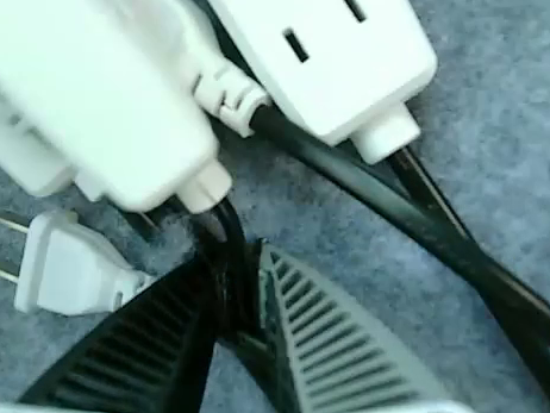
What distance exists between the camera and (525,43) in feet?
0.38

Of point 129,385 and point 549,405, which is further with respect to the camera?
point 549,405

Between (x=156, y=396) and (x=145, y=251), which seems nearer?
(x=156, y=396)

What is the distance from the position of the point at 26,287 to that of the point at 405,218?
9.7 centimetres

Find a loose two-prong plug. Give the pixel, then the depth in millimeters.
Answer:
(67,263), 136 millimeters

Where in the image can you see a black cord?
[230,239]

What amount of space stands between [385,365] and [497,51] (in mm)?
71

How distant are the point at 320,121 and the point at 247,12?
2.6 centimetres

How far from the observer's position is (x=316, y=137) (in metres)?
0.10

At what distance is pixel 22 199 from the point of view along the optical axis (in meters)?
0.14

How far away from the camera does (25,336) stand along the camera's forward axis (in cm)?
14.8

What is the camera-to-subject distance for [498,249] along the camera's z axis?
121mm

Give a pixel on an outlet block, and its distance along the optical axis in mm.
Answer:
(310, 13), 102 mm

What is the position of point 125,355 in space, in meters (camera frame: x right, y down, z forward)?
(-0.027, 0.026, 0.096)

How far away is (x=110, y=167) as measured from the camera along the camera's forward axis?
9.9cm

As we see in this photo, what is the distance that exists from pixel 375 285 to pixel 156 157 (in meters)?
0.06

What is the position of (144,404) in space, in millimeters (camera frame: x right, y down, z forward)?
(-21, 32, 87)

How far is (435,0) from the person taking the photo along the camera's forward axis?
0.12m

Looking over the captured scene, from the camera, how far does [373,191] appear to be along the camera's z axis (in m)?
0.10

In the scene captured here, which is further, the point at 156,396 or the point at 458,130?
the point at 458,130
